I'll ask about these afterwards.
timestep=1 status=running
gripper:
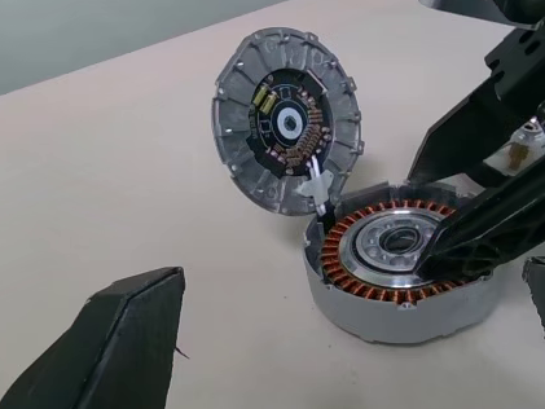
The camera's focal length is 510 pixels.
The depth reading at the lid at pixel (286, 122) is 22.4 centimetres.
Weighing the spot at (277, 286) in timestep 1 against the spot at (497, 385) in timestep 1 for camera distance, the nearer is the spot at (497, 385) in timestep 1.
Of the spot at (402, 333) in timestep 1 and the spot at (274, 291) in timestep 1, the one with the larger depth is the spot at (274, 291) in timestep 1.
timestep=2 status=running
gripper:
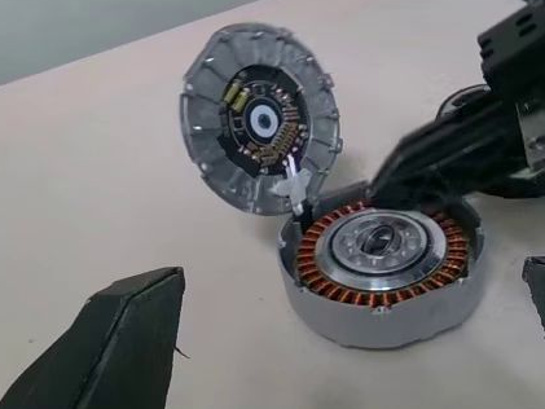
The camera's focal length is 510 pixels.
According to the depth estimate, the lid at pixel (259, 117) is 21.3 centimetres from the camera.
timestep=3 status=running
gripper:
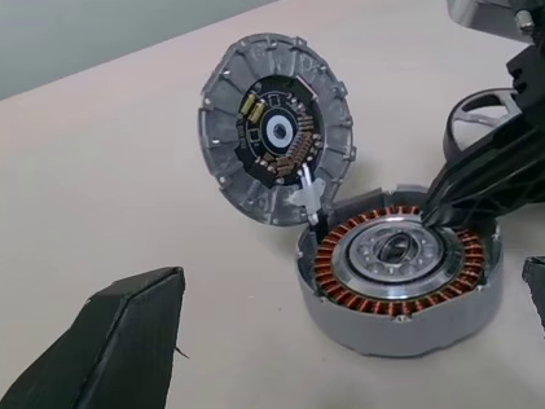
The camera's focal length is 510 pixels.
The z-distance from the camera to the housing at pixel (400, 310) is 18.0 centimetres.
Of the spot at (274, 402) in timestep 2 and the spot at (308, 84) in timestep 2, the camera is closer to the spot at (274, 402) in timestep 2.
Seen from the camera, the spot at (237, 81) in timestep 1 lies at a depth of 20.9 centimetres.
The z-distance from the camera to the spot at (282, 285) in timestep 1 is 23.1 centimetres.
